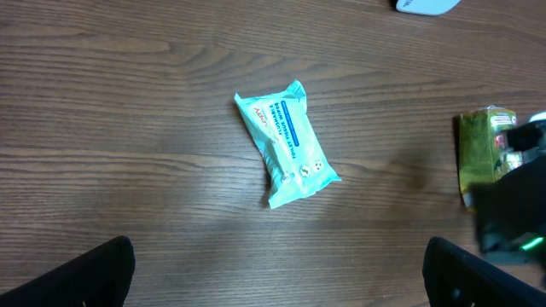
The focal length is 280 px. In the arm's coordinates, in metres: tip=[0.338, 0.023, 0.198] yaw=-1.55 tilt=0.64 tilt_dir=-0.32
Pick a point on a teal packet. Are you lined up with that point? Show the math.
Teal packet: pixel (274, 112)
Going straight down, the gripper lands at: (225, 213)
Error right in the image ≈ 0.044 m
Error up in the image ≈ 0.104 m
Image right, in the arm's axes = (cos(yaw), sin(yaw)) = (cos(-1.55), sin(-1.55)) = (0.021, -1.000)
Image up, in the arm's axes = (-sin(yaw), cos(yaw)) = (1.000, 0.021)
Move = error right × image right + error up × image up = 0.044 × (0.021, -1.000) + 0.104 × (1.000, 0.021) = (0.105, -0.042) m
Target = tip + move = (0.338, 0.023) + (0.105, -0.042) = (0.443, -0.019) m
Length of the move = √(0.105² + (-0.042)²) = 0.113 m
Lined up (within 0.02 m)? 0.113 ≥ 0.02, so no
